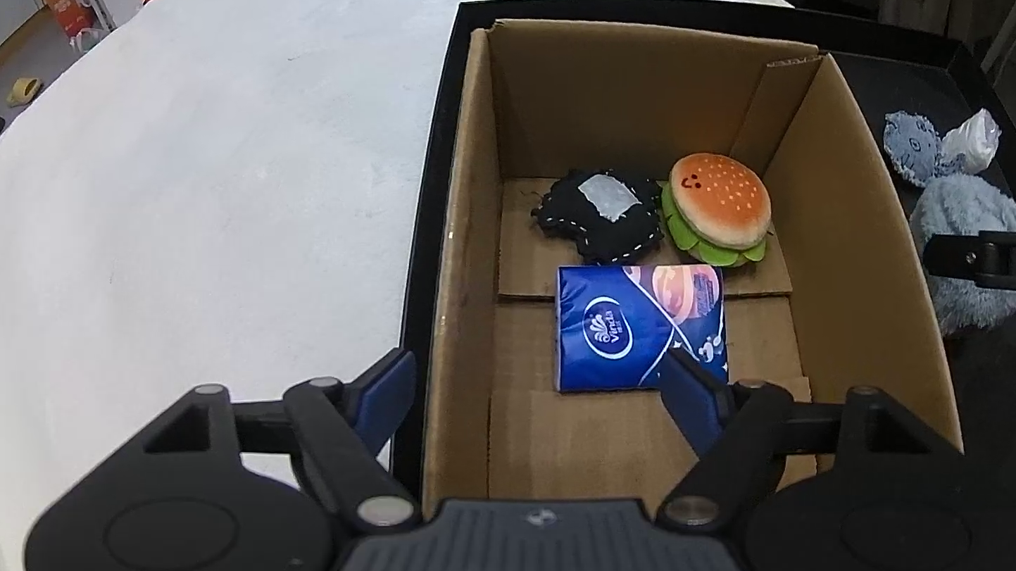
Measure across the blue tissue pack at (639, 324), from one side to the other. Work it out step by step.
Real size: about 5.0 cm
Opposite edges: (637, 266), (642, 388)
Size in the image = sqrt((642 - 637)^2 + (388 - 266)^2) = 122 px
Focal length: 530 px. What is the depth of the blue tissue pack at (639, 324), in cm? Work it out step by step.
Depth = focal length * real size / size in the image = 530 * 5.0 / 122 = 21.7 cm
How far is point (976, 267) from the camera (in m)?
0.153
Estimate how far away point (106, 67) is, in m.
0.390
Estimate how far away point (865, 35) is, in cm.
32.7
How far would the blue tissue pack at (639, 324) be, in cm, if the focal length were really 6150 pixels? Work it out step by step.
Depth = focal length * real size / size in the image = 6150 * 5.0 / 122 = 252.0 cm
